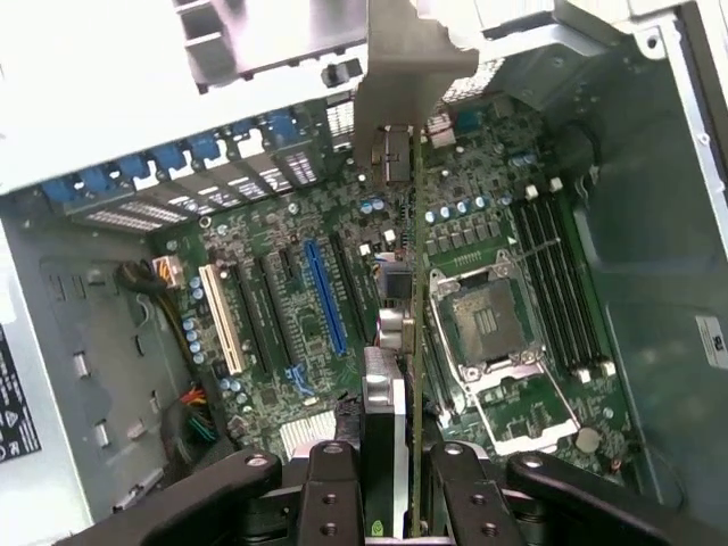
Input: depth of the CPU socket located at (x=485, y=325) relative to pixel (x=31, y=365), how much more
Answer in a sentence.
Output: Depth-wise, the CPU socket located at (x=485, y=325) exceeds pixel (x=31, y=365) by 0.143 m.
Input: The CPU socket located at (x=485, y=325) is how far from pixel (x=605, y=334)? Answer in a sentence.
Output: A straight line from pixel (x=605, y=334) to the CPU socket located at (x=485, y=325) would be 0.098 m long.
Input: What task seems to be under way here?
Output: The gripper seems to be putting a card into the computer or taking it out.
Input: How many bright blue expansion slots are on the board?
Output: There is one bright blue slot.
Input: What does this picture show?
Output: A robot gripper holds an expansion card edge-on over the inside of an open desktop computer case with a green circuit board.
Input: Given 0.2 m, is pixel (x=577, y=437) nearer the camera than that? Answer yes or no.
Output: No
